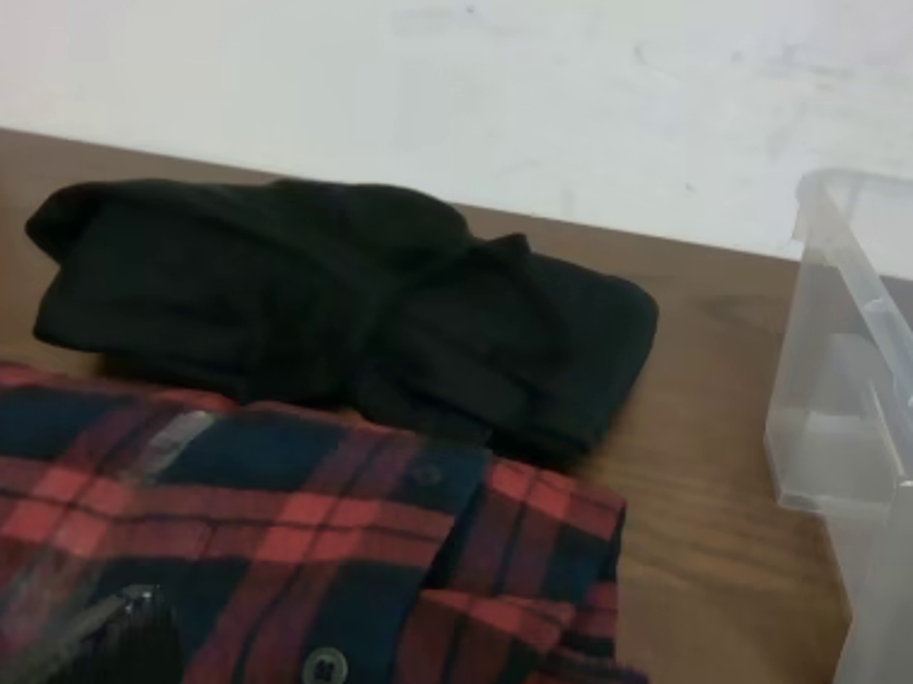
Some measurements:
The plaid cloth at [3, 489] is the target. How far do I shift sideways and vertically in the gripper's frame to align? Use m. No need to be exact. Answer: 0.16 m to the left and 0.07 m down.
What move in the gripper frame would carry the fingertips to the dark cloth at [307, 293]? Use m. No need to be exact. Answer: 0.10 m to the left, 0.06 m down and 0.25 m forward.
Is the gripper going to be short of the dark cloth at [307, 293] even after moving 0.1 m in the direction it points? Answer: Yes.
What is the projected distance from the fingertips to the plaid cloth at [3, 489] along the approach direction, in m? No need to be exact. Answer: 0.12 m.
